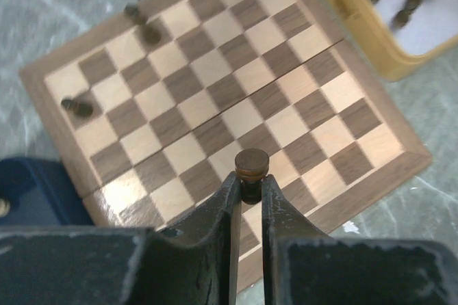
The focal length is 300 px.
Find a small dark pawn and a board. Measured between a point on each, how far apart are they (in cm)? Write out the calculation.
Small dark pawn: pixel (80, 108), depth ~ 26.1 cm
Board: pixel (251, 78), depth ~ 28.0 cm
Difference across the image ~ 15.4 cm
Depth difference = 28.0 - 26.1 = 1.9 cm
Total distance = sqrt(difference across the image**2 + depth difference**2) = sqrt(15.4**2 + 1.9**2) = 15.5 cm
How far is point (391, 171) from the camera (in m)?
0.268
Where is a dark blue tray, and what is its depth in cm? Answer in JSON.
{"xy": [52, 195], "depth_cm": 23.5}
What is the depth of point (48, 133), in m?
0.272
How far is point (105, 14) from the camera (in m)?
0.318
